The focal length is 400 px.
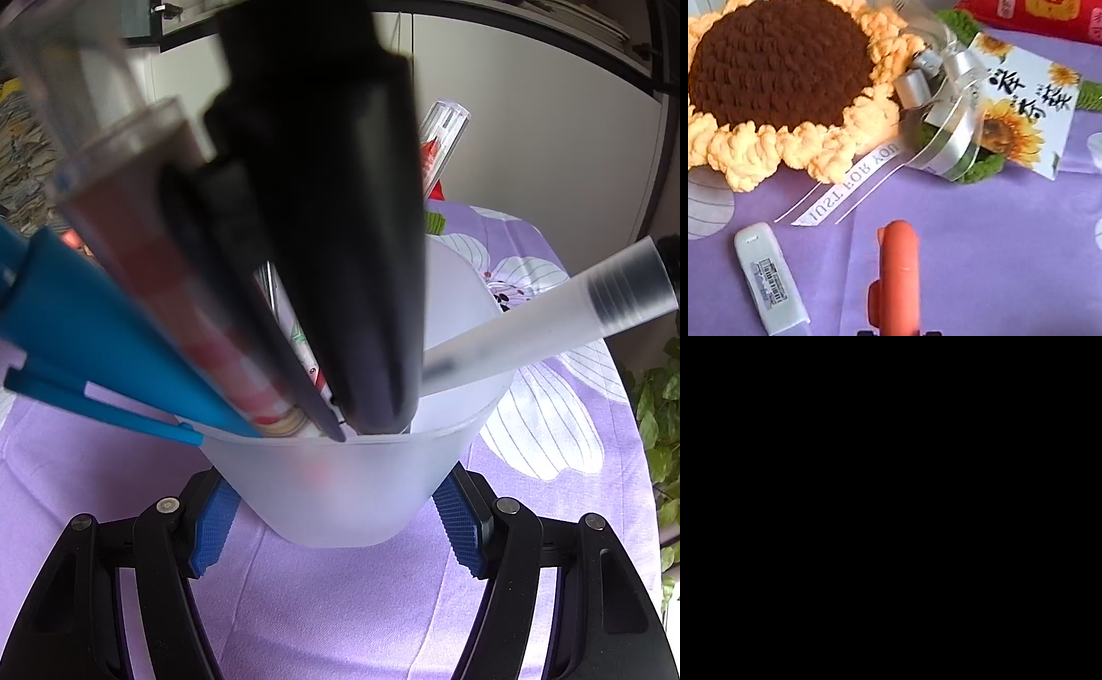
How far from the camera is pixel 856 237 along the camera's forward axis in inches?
8.93

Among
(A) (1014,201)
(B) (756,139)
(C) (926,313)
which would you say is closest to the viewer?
(C) (926,313)

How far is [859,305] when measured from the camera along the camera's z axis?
0.201 meters

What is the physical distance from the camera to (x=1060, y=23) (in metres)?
0.384

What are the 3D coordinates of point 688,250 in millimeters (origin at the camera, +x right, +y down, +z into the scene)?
(-133, 48, 225)

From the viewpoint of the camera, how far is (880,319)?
0.116 metres

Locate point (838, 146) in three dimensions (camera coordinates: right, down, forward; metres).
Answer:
(-0.032, -0.013, 0.227)

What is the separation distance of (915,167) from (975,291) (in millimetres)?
81

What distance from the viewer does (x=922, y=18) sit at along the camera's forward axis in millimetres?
252

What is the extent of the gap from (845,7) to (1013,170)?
180mm

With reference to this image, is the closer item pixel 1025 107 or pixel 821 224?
pixel 821 224

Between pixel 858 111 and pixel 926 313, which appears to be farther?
pixel 858 111

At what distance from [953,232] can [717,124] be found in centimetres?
15.8

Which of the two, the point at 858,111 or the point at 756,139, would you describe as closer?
the point at 756,139

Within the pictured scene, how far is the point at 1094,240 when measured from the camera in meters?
0.223

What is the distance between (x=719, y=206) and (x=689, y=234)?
1.11 inches

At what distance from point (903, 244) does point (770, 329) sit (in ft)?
0.343

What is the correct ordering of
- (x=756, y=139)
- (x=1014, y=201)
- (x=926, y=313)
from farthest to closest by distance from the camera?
(x=1014, y=201) → (x=756, y=139) → (x=926, y=313)

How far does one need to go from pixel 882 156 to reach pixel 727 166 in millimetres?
90

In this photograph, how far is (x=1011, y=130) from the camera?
0.801ft

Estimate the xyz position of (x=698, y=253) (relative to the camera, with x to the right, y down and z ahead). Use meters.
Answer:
(-0.125, 0.049, 0.223)

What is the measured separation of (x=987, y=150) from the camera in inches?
9.32

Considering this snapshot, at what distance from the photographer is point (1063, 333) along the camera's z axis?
18.8 cm
